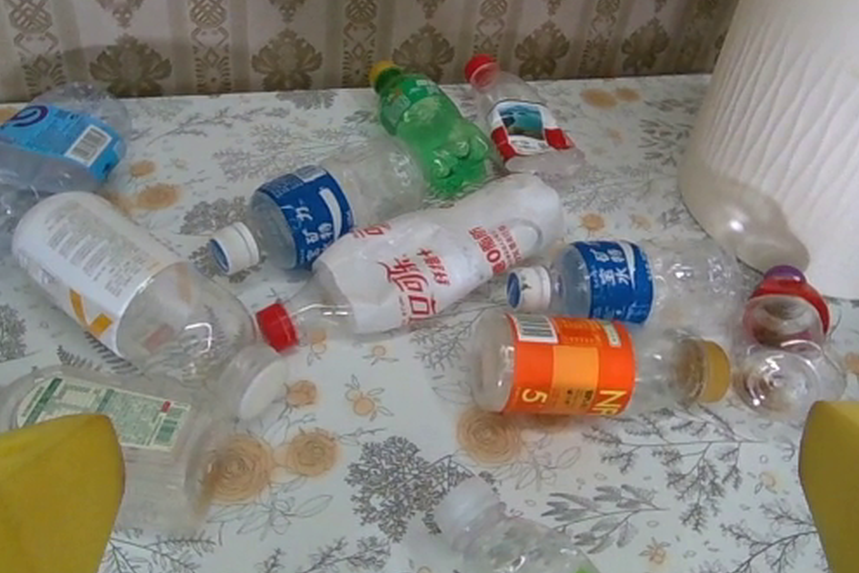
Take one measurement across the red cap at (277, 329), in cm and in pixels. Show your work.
True size ≈ 2.8 cm
Endpoints: (267, 308), (287, 349)
Size in the image = sqrt((287 - 267)^2 + (349 - 308)^2) = 46 px
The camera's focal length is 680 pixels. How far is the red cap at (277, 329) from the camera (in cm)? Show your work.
Depth = focal length * true size / size in the image = 680 * 2.8 / 46 = 41.4 cm
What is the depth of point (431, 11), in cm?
68.0
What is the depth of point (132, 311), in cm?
36.8
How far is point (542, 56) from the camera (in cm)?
76.5
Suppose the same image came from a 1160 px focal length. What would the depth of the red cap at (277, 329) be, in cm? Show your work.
Depth = focal length * true size / size in the image = 1160 * 2.8 / 46 = 70.6 cm
